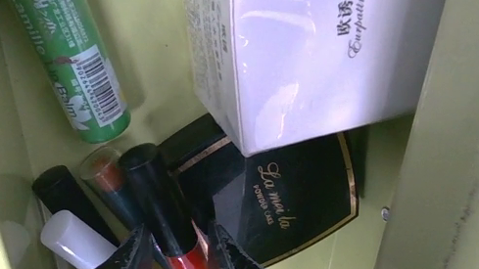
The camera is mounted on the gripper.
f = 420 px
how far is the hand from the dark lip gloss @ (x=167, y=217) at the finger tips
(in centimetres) Around 1.3 centimetres, I'd say.
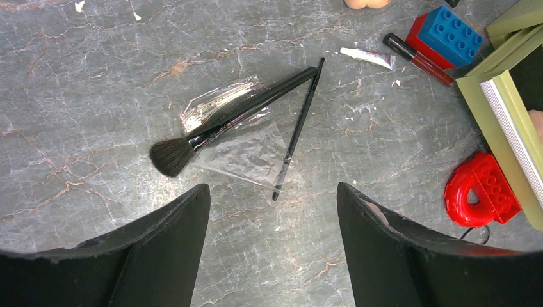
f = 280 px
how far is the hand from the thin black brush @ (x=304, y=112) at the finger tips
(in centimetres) Around 16.8 centimetres, I'd say.
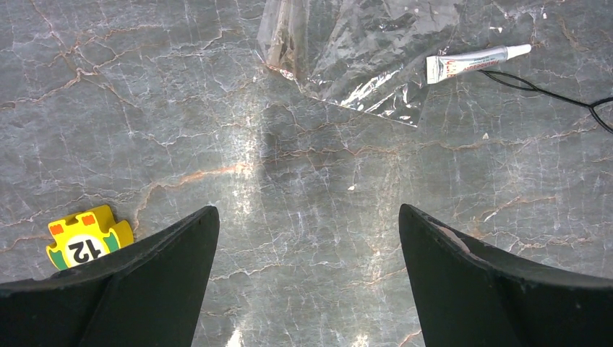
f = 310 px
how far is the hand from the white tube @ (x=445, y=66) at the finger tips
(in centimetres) Around 15.0 centimetres, I'd say.
